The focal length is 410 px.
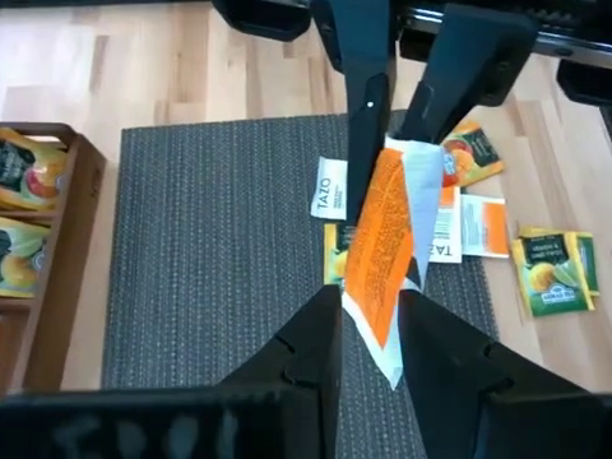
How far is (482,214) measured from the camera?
407 millimetres

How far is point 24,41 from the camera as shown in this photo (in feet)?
1.665

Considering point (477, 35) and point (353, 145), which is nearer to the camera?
point (477, 35)

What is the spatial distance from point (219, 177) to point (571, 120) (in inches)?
15.66

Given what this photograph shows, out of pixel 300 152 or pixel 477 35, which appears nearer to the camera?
pixel 477 35

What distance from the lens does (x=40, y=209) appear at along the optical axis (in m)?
0.389

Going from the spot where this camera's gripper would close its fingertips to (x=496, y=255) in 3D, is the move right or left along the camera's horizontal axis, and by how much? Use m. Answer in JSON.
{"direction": "right", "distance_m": 0.169}

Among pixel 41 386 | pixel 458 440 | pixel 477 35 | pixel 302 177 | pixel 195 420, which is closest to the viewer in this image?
pixel 195 420

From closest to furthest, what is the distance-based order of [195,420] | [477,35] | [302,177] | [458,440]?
[195,420], [458,440], [477,35], [302,177]

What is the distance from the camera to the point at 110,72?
1.605ft

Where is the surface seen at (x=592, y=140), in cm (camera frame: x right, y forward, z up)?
(32.0, 43.6, 9.9)

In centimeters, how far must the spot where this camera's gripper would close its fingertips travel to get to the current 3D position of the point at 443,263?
31.0

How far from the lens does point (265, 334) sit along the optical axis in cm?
37.8

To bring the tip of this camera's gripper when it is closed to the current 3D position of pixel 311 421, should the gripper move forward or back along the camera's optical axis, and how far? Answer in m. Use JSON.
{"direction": "back", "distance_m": 0.054}

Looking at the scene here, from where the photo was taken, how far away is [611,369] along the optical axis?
1.157 feet

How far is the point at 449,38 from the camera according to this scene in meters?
0.129

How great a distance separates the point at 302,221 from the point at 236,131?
0.418 feet

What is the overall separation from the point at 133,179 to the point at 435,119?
0.375 m

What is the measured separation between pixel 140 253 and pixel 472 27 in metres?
0.366

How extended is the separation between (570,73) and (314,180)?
290 millimetres

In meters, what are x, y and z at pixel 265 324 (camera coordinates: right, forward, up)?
(-0.036, 0.381, -0.087)

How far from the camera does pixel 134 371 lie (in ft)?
1.222

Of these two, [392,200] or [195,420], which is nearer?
[195,420]

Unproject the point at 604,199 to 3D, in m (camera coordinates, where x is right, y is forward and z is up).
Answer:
(0.317, 0.411, 0.032)

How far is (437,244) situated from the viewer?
39.5 cm

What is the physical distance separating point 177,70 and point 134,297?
263 millimetres

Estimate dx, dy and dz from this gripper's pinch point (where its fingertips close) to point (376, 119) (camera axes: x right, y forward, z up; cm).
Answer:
(0.6, 3.3, 5.8)
